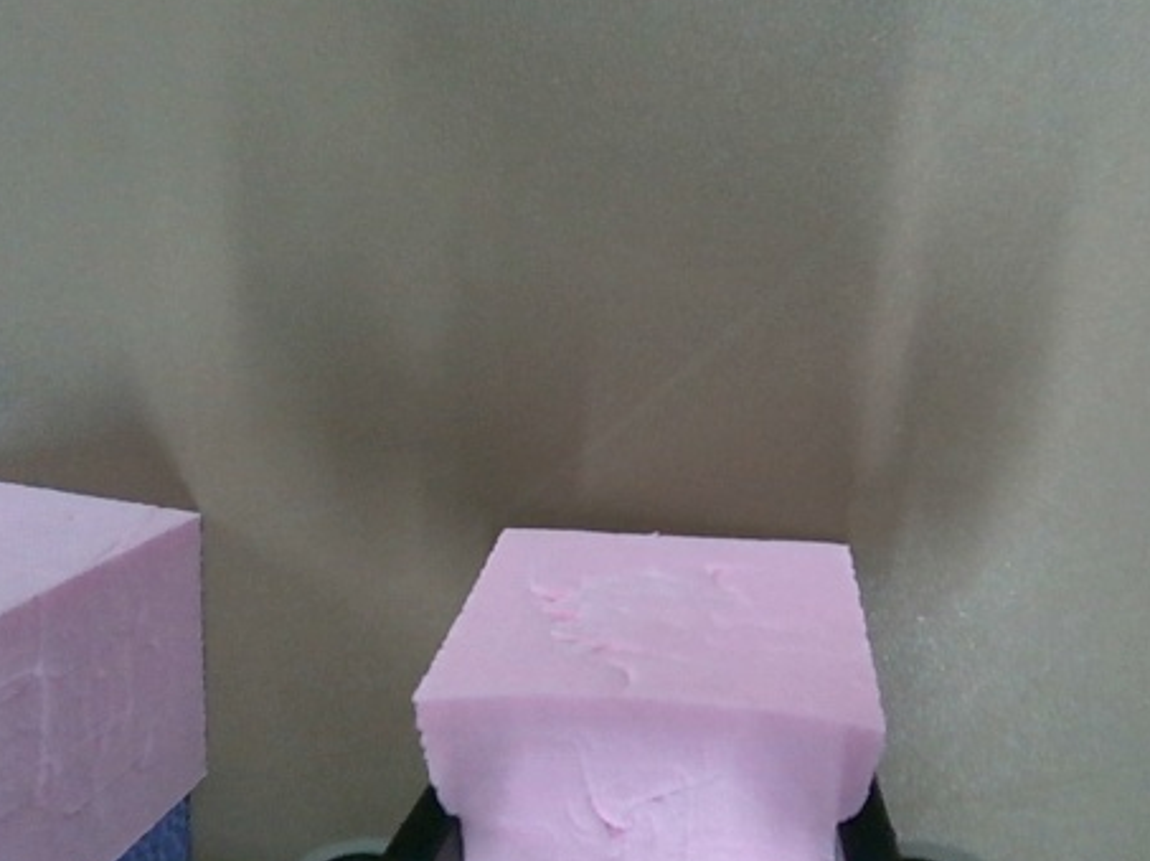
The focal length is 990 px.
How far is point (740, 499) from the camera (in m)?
0.182
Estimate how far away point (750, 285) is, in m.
0.172
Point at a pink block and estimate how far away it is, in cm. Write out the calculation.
Pixel: (658, 801)
Edge pixels: (437, 793), (866, 793)
Apparent size = 866 − 437 = 429 px
True size ≈ 5.7 cm
Distance from the camera = focal length × true size ÷ apparent size = 990 × 5.7 ÷ 429 = 13.2 cm
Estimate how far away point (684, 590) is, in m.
0.156
